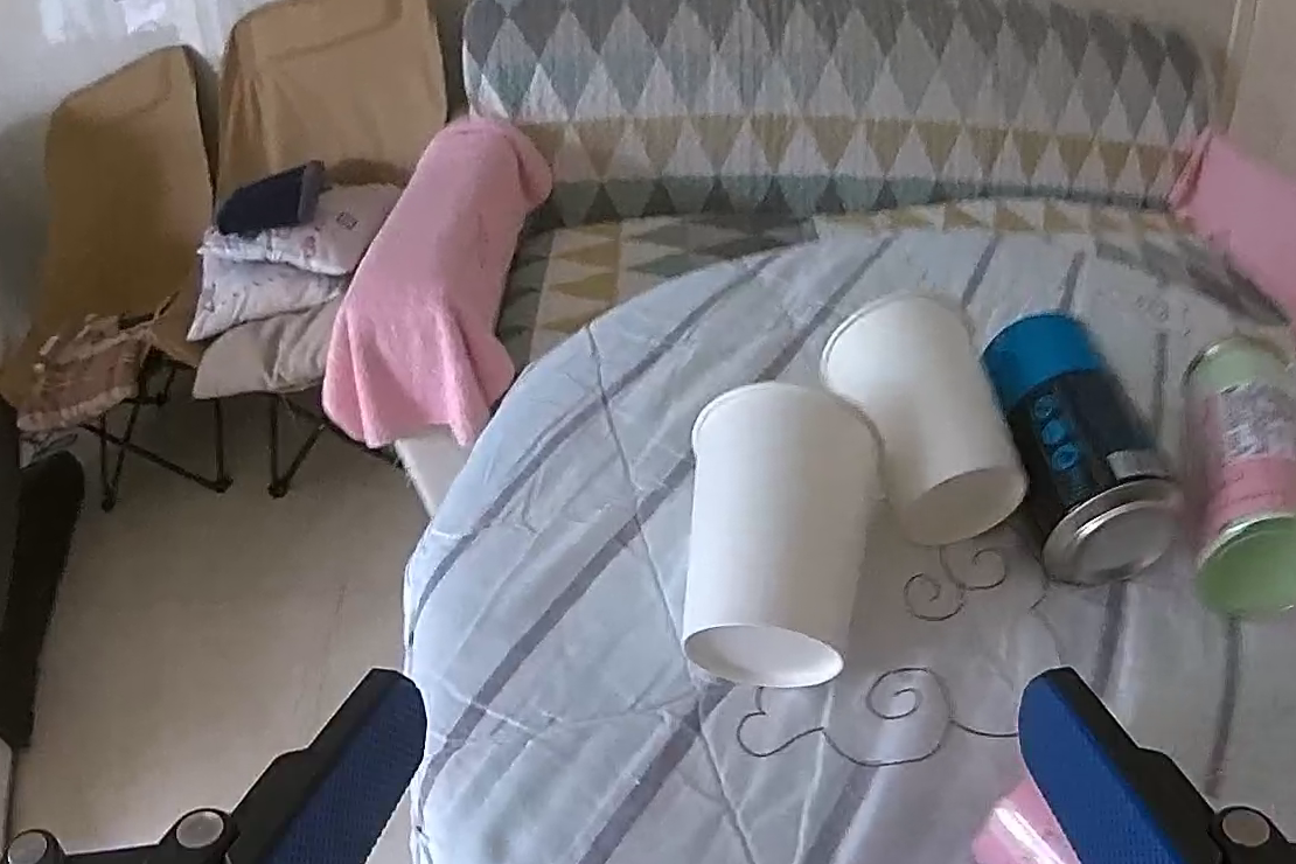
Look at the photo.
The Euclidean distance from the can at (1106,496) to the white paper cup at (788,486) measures 5 inches.
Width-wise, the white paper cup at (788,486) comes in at 2 inches.
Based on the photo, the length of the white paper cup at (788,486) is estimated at 4 inches.
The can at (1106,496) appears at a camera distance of 9 inches.
